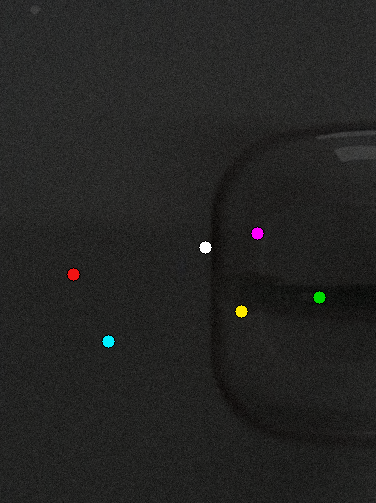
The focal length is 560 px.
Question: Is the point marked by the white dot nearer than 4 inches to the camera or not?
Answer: nope

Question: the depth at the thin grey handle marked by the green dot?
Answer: ~6.7 inches

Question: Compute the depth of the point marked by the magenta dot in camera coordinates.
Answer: ~7.5 inches

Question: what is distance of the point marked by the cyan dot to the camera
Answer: ~7.4 inches

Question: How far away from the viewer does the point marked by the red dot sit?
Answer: ~7.3 inches

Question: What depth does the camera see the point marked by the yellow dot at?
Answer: ~7.4 inches

